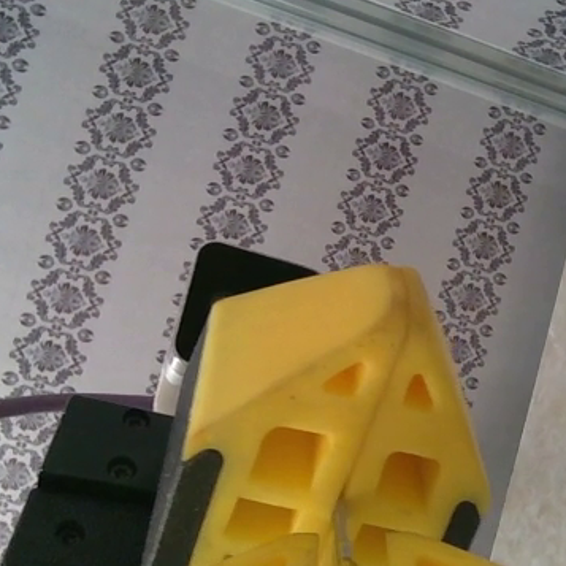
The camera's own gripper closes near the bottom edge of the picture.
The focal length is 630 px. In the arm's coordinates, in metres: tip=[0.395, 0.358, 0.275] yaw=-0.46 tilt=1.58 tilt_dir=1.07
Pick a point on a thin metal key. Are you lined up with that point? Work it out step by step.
Thin metal key: at (344, 531)
Where the gripper would land if it went straight down: (354, 564)
Gap right in the picture: about 0.003 m
Gap up in the picture: about 0.004 m
Picture right, in the arm's axes = (cos(yaw), sin(yaw)) = (cos(-0.46), sin(-0.46)) = (0.896, -0.444)
Picture up, in the arm's axes = (-sin(yaw), cos(yaw)) = (0.444, 0.896)
Move = gap right * picture right + gap up * picture up = 0.003 * (0.896, -0.444) + 0.004 * (0.444, 0.896) = (0.004, 0.002) m
Goal = tip + move = (0.395, 0.358) + (0.004, 0.002) = (0.399, 0.360) m
Distance to move = sqrt(0.004^2 + 0.002^2) = 0.004 m
Lined up (within 0.02 m)? 0.004 < 0.02, so yes
